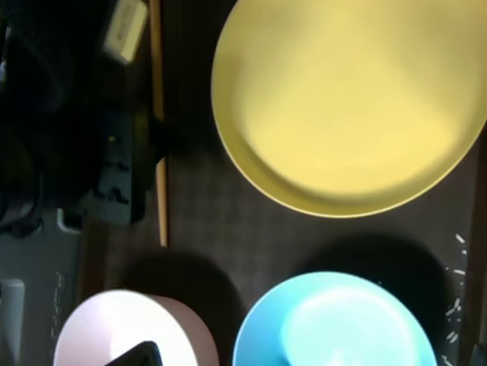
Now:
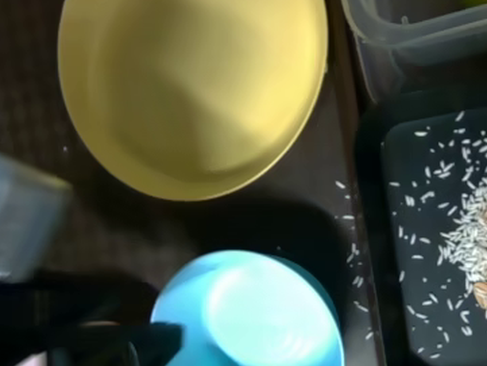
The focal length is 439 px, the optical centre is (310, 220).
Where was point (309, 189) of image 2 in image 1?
[427, 234]
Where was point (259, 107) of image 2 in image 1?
[399, 143]
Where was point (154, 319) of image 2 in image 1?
[248, 319]
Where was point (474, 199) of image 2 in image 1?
out of view
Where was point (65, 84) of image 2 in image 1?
[216, 71]
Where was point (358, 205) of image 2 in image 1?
[473, 263]
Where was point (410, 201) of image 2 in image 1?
out of view
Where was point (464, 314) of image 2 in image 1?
out of view
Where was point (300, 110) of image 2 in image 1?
[441, 156]
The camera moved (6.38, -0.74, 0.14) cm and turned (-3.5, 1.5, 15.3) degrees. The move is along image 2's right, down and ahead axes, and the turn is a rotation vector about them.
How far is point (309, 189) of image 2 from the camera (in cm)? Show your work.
Match in image 1: (427, 234)
Lens distortion: small
Without the rotation = (427, 234) rotated by (3.5, -1.5, -15.3) degrees = (411, 178)
Disparity in x = 411 − 309 = 102 px
Pixels from centre = 411 − 310 = 101 px
Depth = (focal length × move right − pixels from centre × move ahead) / disparity = (439 × 6.38 − 101 × 0.14) / 102 = (2800.82 − 14.14) / 102 = 2786.68 / 102 = 27.3 cm
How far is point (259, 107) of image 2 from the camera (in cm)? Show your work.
Match in image 1: (399, 143)
Lens distortion: small
Without the rotation = (399, 143) rotated by (3.5, -1.5, -15.3) degrees = (361, 96)
Disparity in x = 361 − 259 = 102 px
Pixels from centre = 361 − 310 = 51 px
Depth = (focal length × move right − pixels from centre × move ahead) / disparity = (439 × 6.38 − 51 × 0.14) / 102 = (2800.82 − 7.14) / 102 = 2793.68 / 102 = 27.4 cm
